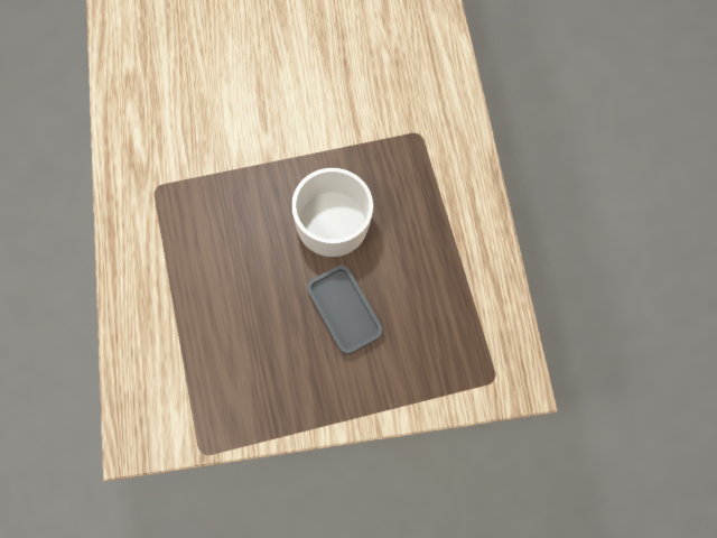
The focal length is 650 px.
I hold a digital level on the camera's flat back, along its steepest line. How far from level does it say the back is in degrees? 17 deg
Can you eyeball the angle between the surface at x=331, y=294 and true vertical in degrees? 90 deg
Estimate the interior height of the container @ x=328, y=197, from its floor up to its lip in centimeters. 6cm
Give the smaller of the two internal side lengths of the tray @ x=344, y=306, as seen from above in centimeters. 5cm
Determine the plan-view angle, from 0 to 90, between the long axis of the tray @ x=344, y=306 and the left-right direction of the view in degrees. 61 deg
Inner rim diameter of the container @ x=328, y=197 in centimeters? 9cm
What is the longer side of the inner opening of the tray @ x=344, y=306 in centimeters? 9cm
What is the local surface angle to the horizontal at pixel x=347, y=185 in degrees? 88 deg
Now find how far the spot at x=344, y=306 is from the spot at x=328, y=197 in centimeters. 14cm
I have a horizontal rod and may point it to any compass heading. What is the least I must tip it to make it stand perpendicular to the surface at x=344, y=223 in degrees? 90 deg
